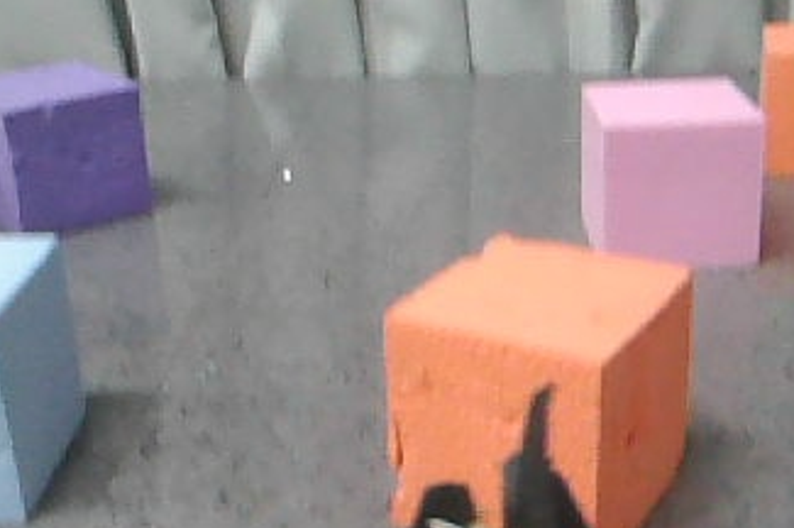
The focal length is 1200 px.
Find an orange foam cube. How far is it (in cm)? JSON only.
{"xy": [528, 316], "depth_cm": 29.5}
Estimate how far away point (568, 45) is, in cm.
78.7
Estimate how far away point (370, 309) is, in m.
0.448
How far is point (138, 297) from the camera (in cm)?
46.4
